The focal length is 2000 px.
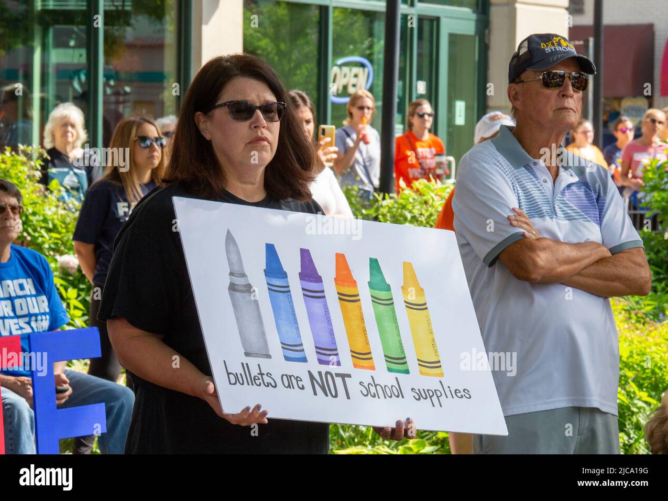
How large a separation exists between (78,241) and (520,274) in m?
5.75

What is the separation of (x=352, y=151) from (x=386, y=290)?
13707 millimetres

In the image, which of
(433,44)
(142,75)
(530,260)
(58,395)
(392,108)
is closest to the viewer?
(530,260)

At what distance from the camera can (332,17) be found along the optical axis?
27.7 metres

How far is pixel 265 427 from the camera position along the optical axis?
557 cm

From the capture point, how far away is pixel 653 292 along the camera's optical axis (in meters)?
17.9

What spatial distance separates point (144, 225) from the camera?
5.49 metres

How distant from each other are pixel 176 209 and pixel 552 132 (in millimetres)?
2437

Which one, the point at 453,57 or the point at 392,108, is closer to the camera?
the point at 392,108

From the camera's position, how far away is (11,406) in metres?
9.34

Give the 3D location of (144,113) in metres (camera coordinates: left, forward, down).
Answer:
(1.25, 13.14, -0.90)

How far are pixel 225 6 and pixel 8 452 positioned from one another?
15.4 meters

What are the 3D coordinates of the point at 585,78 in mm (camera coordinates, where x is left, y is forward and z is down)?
(-937, 7442, -641)

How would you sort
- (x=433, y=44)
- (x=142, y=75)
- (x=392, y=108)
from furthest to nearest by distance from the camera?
(x=433, y=44)
(x=142, y=75)
(x=392, y=108)

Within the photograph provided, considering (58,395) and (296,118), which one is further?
(58,395)

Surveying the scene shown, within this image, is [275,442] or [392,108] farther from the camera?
[392,108]

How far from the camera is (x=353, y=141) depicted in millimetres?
20141

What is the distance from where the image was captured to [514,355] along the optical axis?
22.9ft

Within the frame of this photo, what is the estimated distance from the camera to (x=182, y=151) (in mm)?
5816

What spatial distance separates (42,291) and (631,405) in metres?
3.32

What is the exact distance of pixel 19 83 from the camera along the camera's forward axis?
22.1 m

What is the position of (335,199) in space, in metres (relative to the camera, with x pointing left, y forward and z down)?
(-0.01, 10.98, -0.28)
